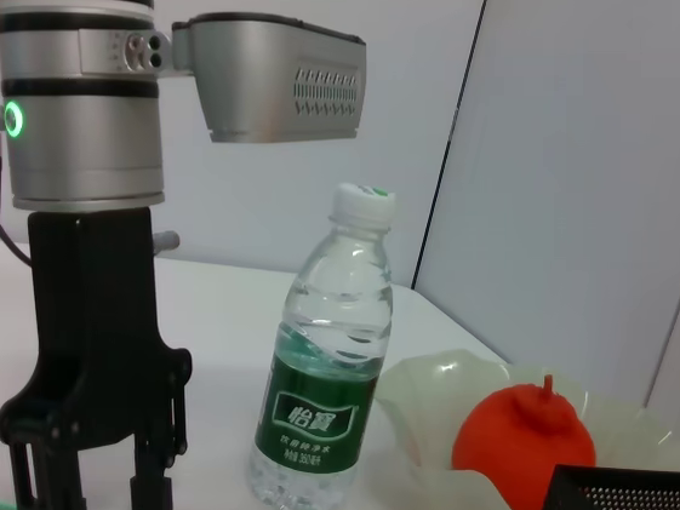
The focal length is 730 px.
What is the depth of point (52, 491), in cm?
28.3
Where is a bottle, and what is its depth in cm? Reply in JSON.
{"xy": [335, 326], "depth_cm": 37.6}
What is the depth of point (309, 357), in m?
0.38
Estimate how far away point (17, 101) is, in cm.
26.1
